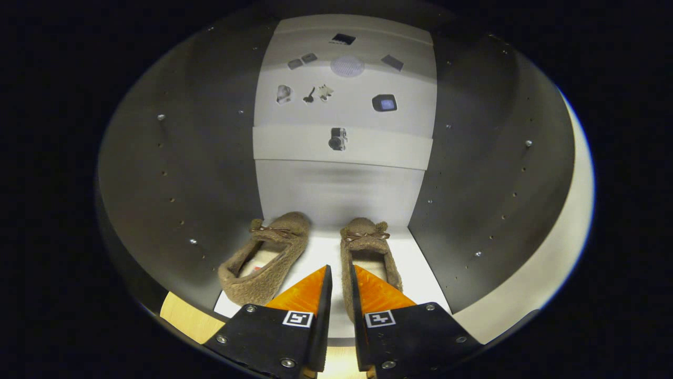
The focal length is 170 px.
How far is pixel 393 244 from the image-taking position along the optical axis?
32.2cm

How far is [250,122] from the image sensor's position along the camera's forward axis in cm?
25.1

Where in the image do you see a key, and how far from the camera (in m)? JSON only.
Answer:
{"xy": [309, 97], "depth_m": 0.255}

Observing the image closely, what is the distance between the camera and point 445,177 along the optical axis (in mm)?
243

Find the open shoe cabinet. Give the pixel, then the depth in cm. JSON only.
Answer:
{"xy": [473, 173], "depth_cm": 17.3}

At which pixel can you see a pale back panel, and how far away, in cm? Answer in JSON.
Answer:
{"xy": [336, 192], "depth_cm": 33.2}

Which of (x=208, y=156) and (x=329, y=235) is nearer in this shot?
(x=208, y=156)

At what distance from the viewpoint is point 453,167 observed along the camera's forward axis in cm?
22.0

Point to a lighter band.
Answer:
[389,150]

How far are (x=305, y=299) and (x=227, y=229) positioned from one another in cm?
20.1

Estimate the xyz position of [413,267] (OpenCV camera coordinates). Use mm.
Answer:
(124, 140, 258)

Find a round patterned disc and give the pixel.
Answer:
(347,66)

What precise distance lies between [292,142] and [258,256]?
8.78 inches

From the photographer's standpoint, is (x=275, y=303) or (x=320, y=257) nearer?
(x=275, y=303)

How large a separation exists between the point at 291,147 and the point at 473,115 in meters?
0.303

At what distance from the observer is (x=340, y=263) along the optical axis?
267 millimetres

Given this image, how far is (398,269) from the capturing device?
0.840 feet

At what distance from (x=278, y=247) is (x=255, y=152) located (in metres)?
0.204

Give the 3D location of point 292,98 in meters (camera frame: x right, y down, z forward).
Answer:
(-0.088, -0.201, 0.253)

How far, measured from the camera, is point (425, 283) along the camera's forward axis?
0.714ft

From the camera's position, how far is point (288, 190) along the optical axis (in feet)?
1.081

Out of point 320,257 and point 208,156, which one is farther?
point 320,257
